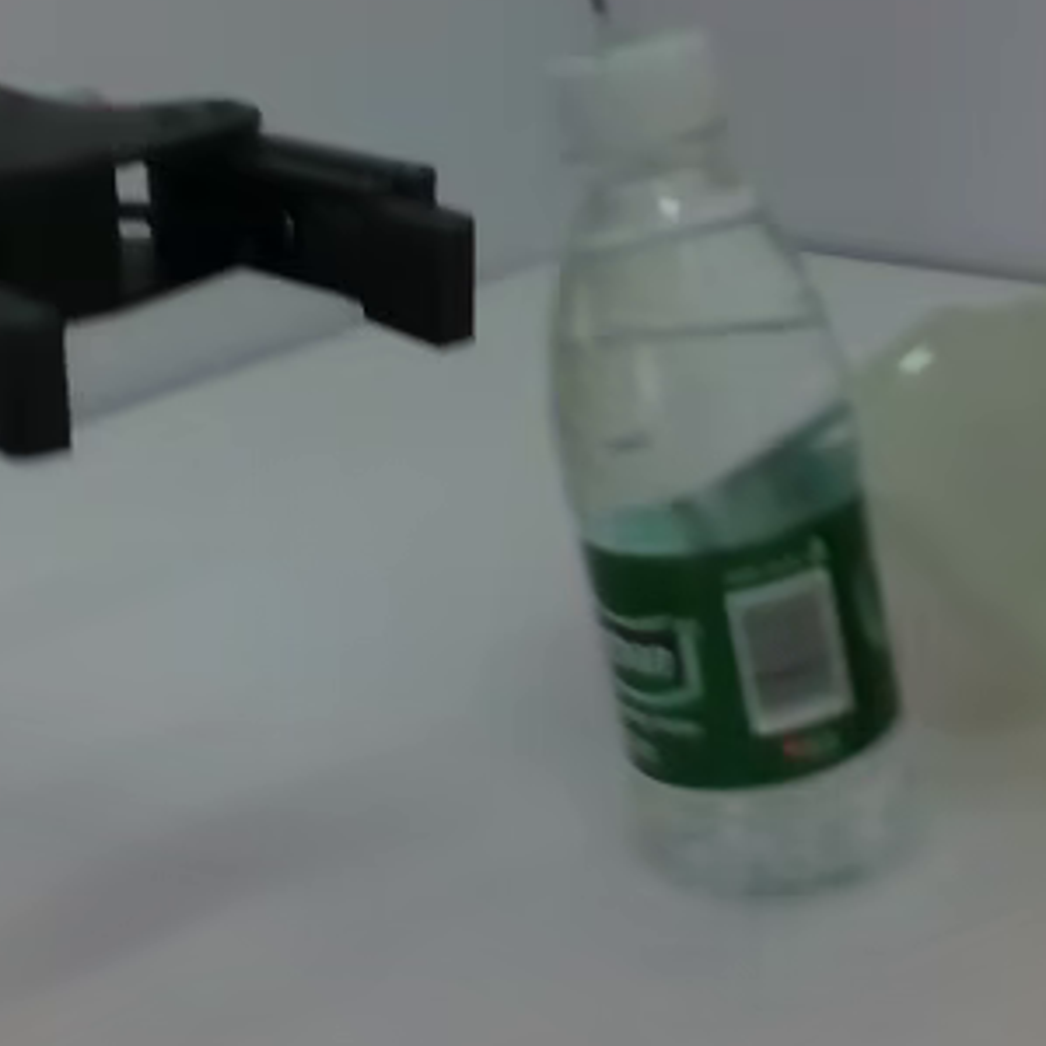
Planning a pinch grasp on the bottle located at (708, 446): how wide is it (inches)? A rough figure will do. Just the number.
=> 2
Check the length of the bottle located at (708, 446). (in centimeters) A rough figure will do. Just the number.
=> 17
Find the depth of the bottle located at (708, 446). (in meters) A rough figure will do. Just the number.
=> 0.40
